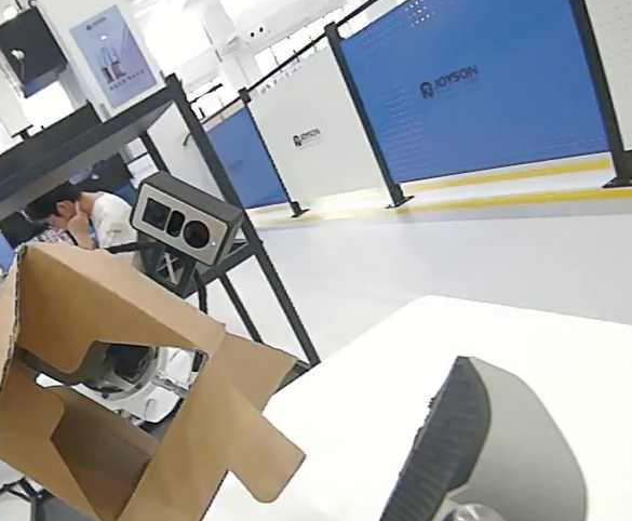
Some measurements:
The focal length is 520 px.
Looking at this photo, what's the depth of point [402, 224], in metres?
2.417 m
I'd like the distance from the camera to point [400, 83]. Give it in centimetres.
239.4 cm
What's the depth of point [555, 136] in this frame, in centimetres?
200.3 cm
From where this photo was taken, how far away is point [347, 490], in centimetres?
51.6 cm
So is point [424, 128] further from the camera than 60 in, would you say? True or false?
True
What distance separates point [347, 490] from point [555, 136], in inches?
70.5 in
